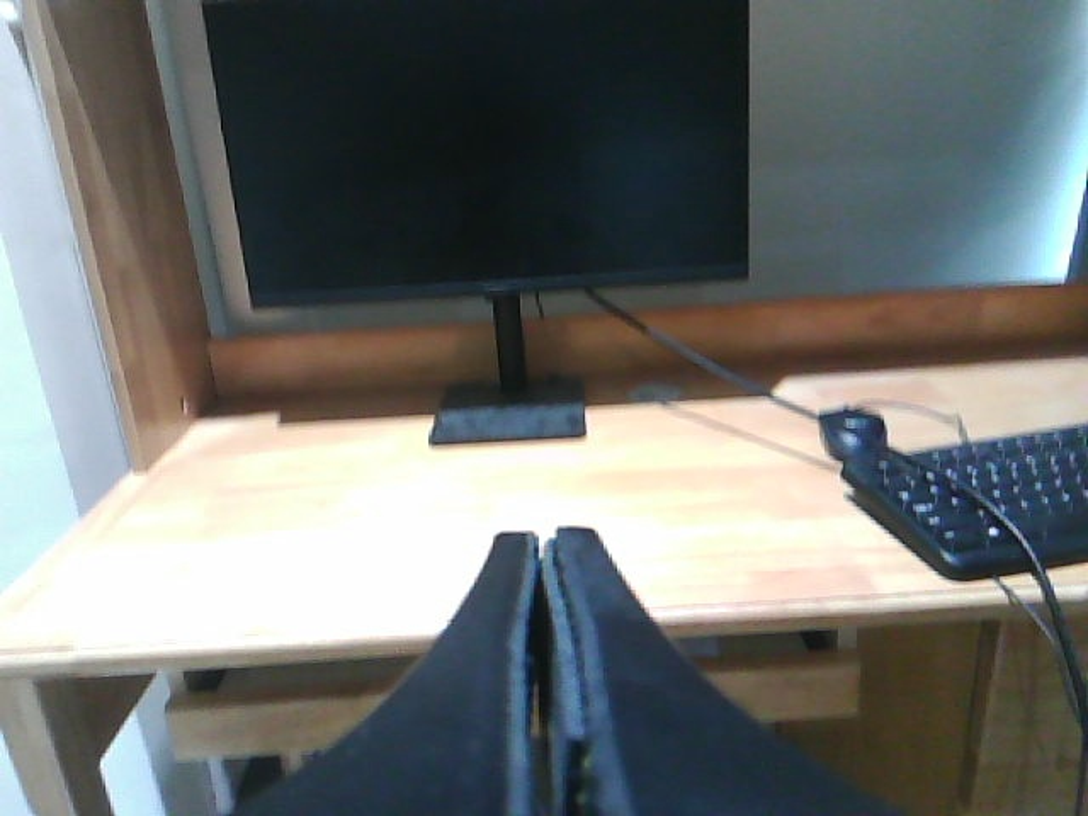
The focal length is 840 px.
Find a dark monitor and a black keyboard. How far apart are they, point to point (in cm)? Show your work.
Dark monitor: at (476, 147), depth: about 86.7 cm
Black keyboard: at (990, 490), depth: about 68.3 cm
Offset in the image plane: about 53.7 cm
Depth offset = 86.7 - 68.3 = 18.4 cm
Straight-line distance = sqrt(offset in the image plane^2 + depth offset^2) = sqrt(53.7^2 + 18.4^2) = 56.8 cm
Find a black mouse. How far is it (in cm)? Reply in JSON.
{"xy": [850, 429], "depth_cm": 81.8}
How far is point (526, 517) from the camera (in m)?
0.75
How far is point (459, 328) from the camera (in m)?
1.07
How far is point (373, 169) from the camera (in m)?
0.87
